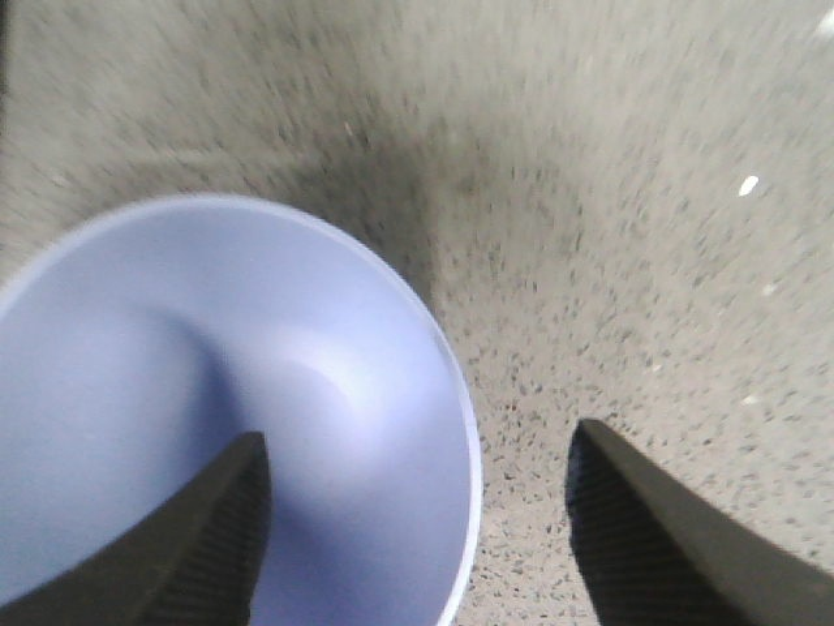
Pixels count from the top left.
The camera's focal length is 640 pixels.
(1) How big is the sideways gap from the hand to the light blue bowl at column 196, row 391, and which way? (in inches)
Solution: left by 3.2 inches
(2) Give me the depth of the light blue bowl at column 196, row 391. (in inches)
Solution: 9.3 inches
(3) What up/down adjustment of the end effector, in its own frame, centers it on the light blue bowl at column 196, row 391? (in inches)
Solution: down by 1.7 inches
